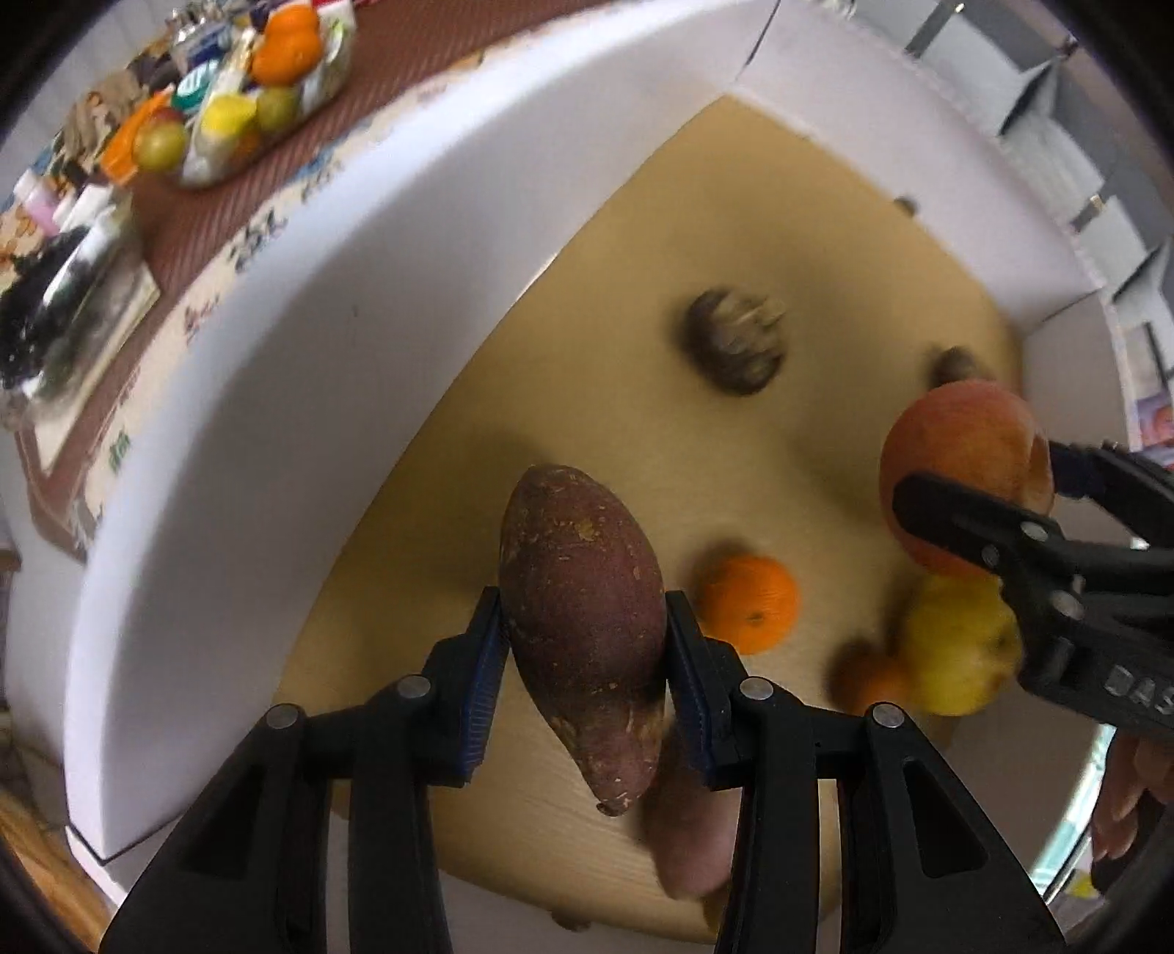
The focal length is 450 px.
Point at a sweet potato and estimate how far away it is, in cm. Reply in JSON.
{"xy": [577, 574], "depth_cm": 9.3}
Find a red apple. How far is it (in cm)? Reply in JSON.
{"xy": [968, 432], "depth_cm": 9.3}
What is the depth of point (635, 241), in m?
0.17
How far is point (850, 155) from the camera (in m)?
0.20
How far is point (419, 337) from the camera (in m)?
0.11
